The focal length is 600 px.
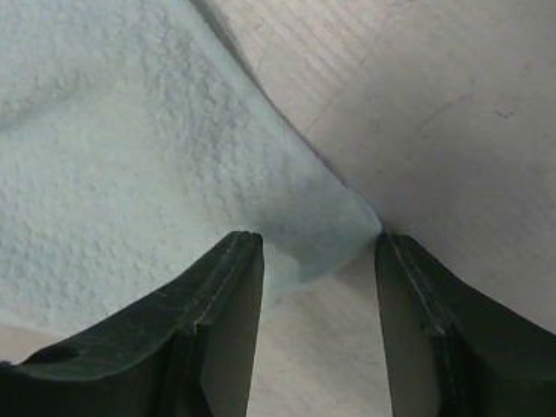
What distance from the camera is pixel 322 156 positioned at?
14.4 centimetres

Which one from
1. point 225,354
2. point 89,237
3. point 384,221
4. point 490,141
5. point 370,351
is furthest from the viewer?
point 89,237

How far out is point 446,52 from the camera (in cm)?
12.0

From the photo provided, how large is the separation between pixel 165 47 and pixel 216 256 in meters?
0.057

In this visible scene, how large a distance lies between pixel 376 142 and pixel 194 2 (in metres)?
0.054

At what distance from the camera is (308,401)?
18.8cm

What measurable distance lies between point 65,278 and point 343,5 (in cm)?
13.2

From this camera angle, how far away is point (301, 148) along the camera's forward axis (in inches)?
5.70

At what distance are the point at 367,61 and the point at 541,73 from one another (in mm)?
36

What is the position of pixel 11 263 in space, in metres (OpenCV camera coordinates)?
(-0.090, 0.018, 0.209)

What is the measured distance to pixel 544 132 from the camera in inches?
4.71

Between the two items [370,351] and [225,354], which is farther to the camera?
[370,351]

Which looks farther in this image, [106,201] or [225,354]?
[106,201]

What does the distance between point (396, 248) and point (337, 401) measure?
0.076 meters

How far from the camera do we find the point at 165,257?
0.180 meters

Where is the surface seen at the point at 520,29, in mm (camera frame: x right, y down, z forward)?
(48, -35, 112)

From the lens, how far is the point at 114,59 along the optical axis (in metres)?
0.153

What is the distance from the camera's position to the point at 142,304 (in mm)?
98

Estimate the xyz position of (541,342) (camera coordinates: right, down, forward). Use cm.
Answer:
(3.4, 1.7, 7.6)

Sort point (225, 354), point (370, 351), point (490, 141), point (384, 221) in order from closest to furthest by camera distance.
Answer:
point (225, 354) → point (490, 141) → point (384, 221) → point (370, 351)

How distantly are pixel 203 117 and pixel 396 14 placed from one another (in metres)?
0.056

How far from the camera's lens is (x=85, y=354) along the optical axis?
7.5cm
